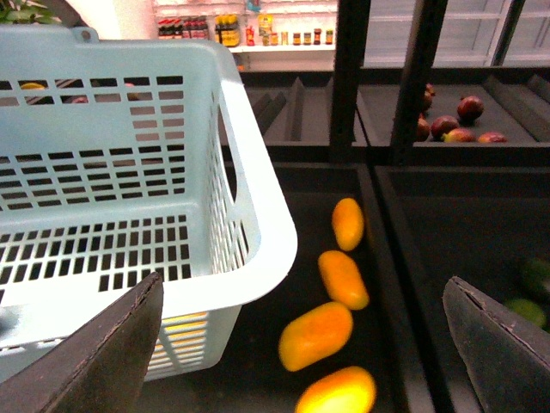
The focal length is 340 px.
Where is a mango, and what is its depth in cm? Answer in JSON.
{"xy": [312, 337], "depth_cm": 45.0}
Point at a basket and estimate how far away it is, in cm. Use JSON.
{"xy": [115, 191], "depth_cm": 40.1}
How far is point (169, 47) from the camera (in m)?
0.31
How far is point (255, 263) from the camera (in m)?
0.15
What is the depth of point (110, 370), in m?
0.07
